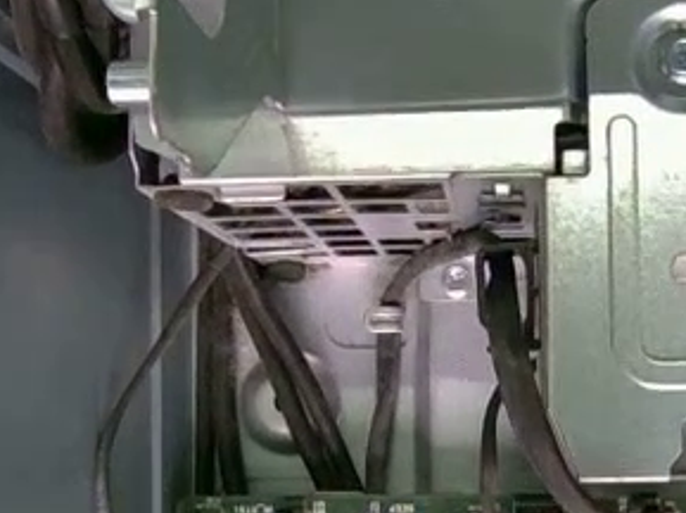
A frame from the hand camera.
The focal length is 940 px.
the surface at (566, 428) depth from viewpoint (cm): 15.4
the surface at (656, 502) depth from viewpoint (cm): 22.4
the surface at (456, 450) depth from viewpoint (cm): 25.0
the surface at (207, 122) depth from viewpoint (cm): 12.9
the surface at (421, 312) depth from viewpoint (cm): 25.6
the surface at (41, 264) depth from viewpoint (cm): 19.4
